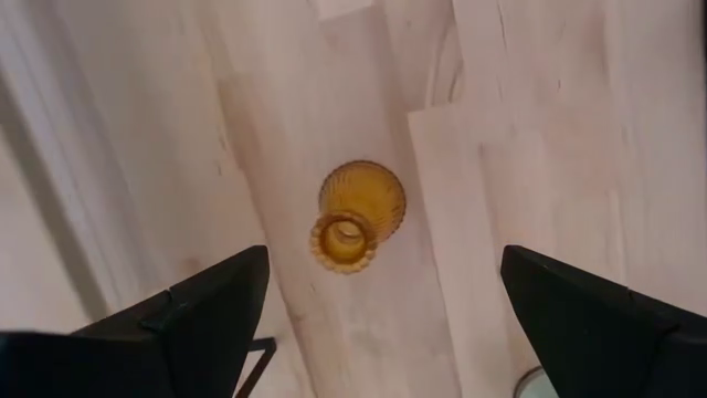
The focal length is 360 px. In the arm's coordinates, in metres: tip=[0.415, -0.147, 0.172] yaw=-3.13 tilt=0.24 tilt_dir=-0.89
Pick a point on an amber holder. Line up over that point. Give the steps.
Amber holder: at (354, 216)
Going straight down, the gripper lands at: (403, 191)
Gap right in the picture: about -0.026 m
Gap up in the picture: about -0.004 m
Picture right, in the arm's axes = (cos(yaw), sin(yaw)) = (cos(-3.13), sin(-3.13)) = (-1.000, -0.012)
Picture up, in the arm's axes = (-sin(yaw), cos(yaw)) = (0.012, -1.000)
Move = gap right * picture right + gap up * picture up = -0.026 * (-1.000, -0.012) + (-0.004) * (0.012, -1.000) = (0.026, 0.004) m
New position = tip + move = (0.415, -0.147) + (0.026, 0.004) = (0.441, -0.143) m
Distance to move = sqrt(0.026^2 + 0.004^2) = 0.026 m
Lined up before moving (within 0.02 m)? 0.026 >= 0.02, so no
